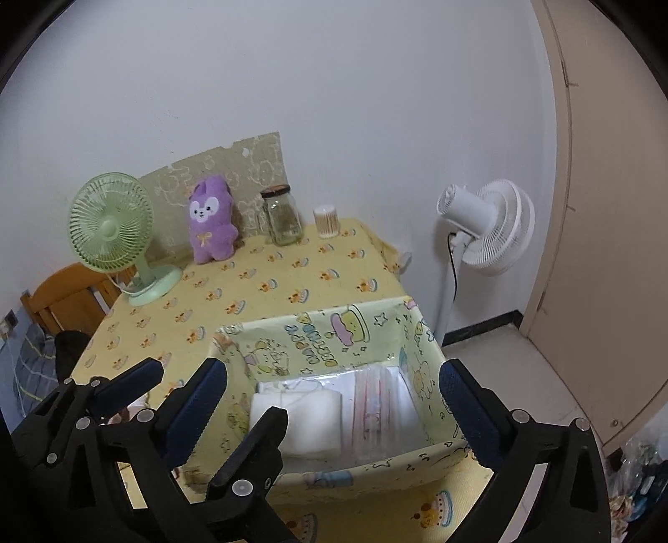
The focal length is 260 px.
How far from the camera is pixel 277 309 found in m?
0.420

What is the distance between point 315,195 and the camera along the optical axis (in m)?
0.692

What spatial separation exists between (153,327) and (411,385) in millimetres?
479

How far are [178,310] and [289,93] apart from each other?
0.591 metres

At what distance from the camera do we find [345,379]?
0.271 m

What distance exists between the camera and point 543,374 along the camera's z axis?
0.890m

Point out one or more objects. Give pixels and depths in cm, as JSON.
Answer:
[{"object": "yellow cartoon-print fabric box", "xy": [334, 329], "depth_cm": 24.8}, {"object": "purple plush rabbit", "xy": [210, 225], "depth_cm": 58.1}, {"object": "folded white cloth", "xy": [301, 413], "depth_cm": 22.3}]

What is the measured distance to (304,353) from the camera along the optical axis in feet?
0.847

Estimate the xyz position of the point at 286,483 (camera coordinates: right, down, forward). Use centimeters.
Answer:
(-2.6, 11.3, 11.6)

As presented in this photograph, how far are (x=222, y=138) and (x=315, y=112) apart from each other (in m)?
0.257

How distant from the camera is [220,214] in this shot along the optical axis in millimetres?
586

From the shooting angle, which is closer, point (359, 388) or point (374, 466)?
point (374, 466)

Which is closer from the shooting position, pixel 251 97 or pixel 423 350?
pixel 423 350

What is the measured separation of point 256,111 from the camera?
0.536 meters

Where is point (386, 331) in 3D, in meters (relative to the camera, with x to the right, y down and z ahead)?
(0.055, 0.044, 0.255)

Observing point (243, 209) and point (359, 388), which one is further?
point (243, 209)

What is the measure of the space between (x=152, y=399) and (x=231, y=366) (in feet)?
0.621

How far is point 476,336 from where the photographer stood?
119.1cm
